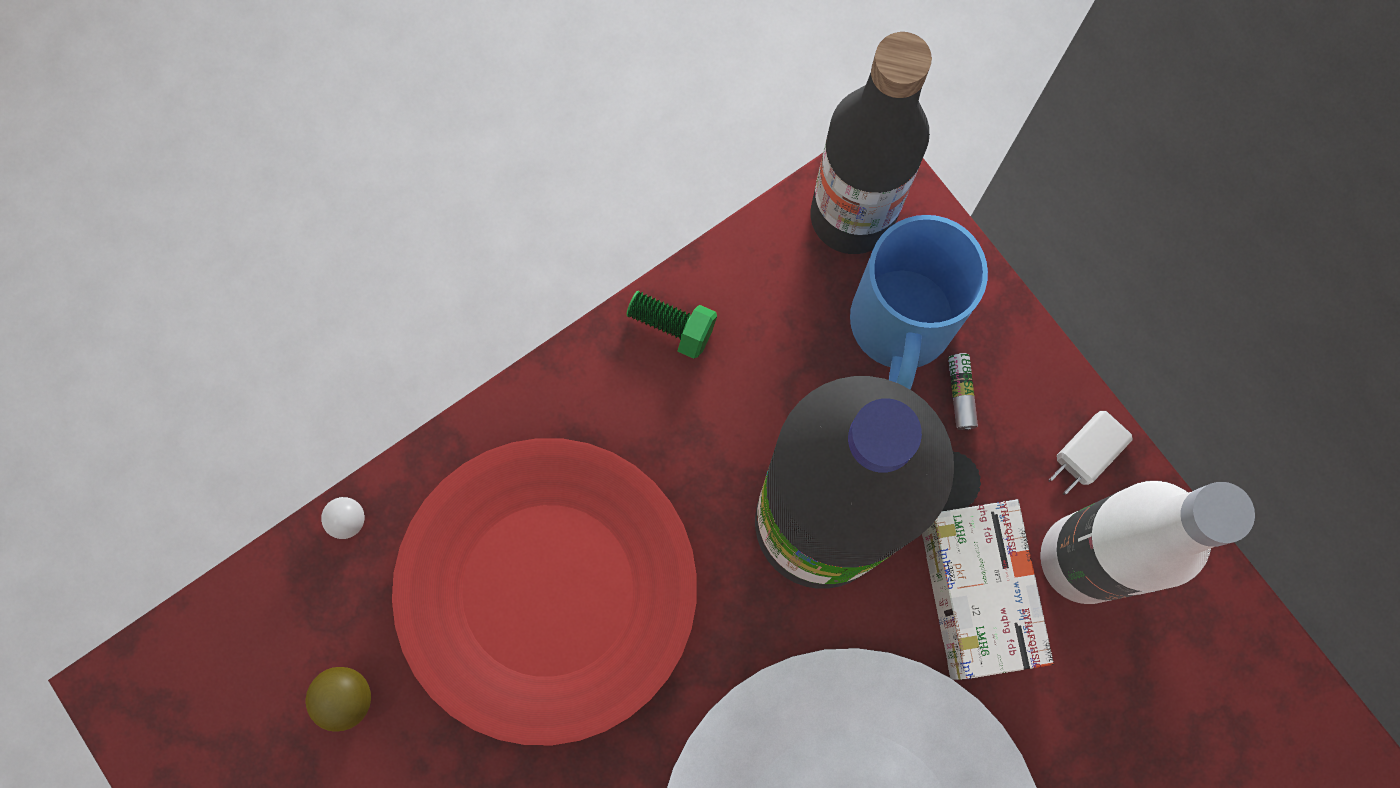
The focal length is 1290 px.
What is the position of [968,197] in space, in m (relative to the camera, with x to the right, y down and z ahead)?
(0.340, -0.249, 1.635)

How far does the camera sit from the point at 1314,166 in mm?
959

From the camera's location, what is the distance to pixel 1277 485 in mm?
1307

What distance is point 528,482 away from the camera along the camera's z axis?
85.5cm

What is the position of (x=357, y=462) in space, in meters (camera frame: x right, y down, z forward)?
(-0.414, 0.083, 1.560)

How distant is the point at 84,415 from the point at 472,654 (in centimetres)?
96.4

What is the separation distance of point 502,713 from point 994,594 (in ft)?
1.041

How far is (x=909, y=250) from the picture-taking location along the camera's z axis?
0.853 meters

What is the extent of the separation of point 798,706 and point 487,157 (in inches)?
40.18

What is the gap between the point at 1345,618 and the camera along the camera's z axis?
1.355 meters

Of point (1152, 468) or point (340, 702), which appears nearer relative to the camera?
point (340, 702)

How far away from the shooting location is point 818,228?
893 millimetres

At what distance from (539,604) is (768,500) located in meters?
0.214

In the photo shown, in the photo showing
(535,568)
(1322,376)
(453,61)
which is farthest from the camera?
(453,61)

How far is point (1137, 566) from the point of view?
703 millimetres

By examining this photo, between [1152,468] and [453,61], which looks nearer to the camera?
[1152,468]

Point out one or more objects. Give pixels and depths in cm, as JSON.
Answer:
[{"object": "bottle", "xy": [852, 481], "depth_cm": 58.5}, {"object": "box", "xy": [986, 591], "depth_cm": 79.8}]

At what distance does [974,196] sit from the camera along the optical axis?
1.636 metres
